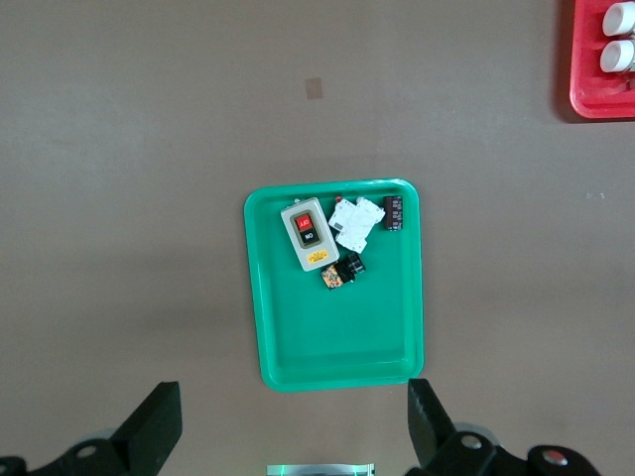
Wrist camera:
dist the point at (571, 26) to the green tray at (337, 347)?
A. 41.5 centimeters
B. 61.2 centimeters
B.
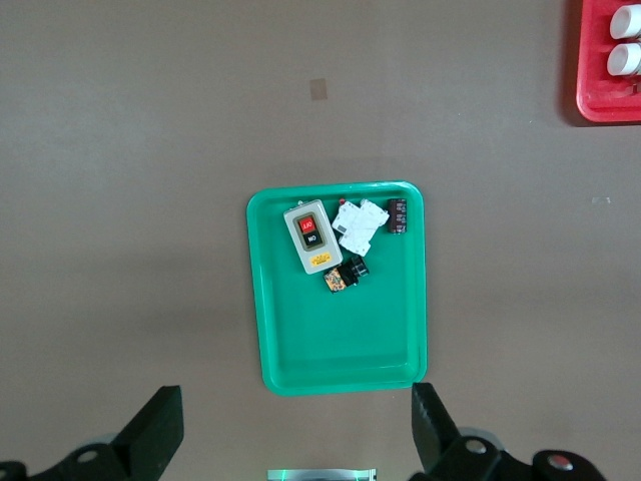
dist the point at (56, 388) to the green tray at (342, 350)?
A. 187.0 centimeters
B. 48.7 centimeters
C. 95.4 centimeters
B.
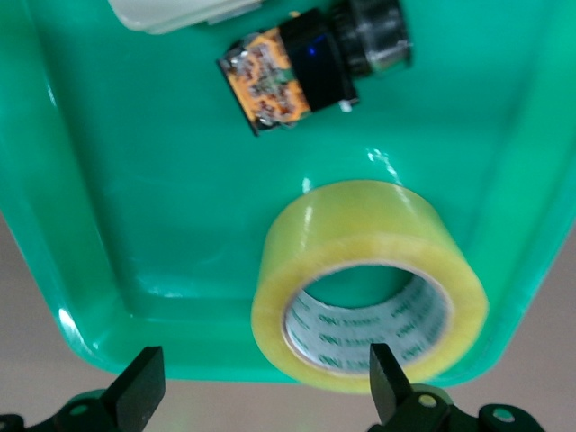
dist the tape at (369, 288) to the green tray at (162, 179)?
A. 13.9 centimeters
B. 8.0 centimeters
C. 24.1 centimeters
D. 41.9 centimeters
A.
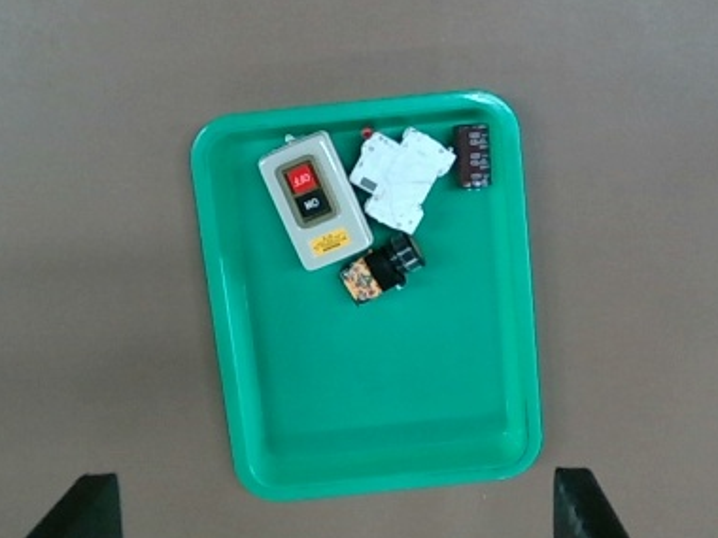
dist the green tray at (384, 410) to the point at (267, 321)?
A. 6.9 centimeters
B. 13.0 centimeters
B.
